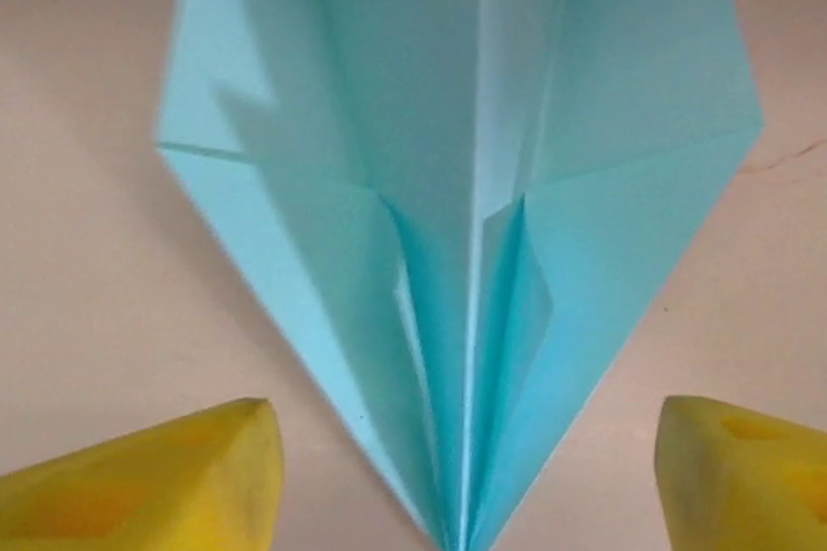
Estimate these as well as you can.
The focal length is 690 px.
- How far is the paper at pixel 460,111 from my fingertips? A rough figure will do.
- Around 7 cm to the paper at pixel 460,111.
